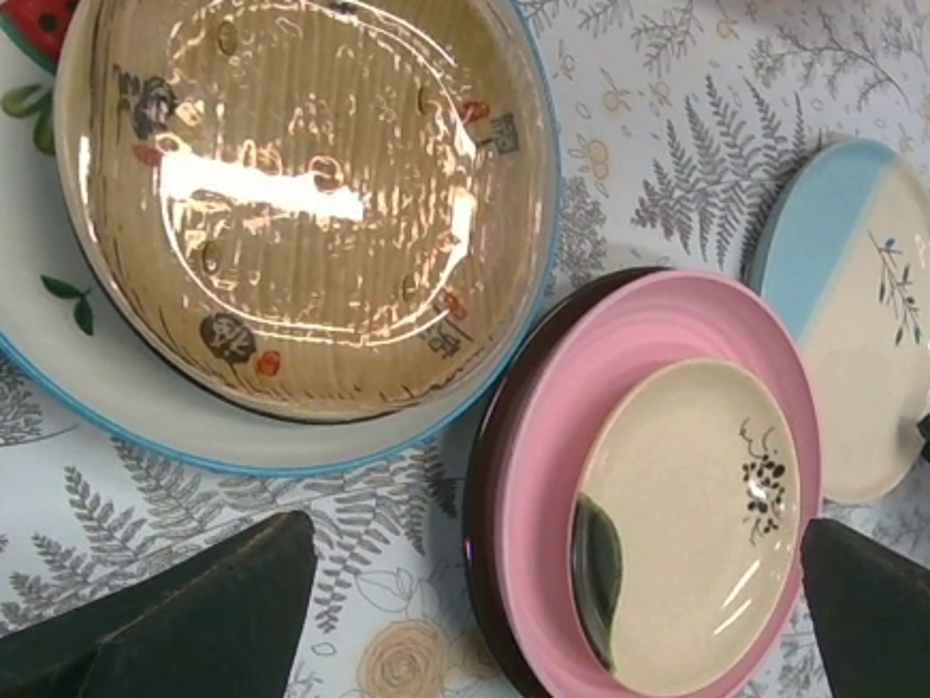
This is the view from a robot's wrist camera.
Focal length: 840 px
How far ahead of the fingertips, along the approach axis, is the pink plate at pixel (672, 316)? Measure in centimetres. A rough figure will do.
around 18 centimetres
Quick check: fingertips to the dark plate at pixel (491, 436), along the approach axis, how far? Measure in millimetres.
around 107 millimetres
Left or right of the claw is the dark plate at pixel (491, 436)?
left
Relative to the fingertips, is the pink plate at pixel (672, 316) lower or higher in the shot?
higher
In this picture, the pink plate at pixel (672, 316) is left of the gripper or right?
right
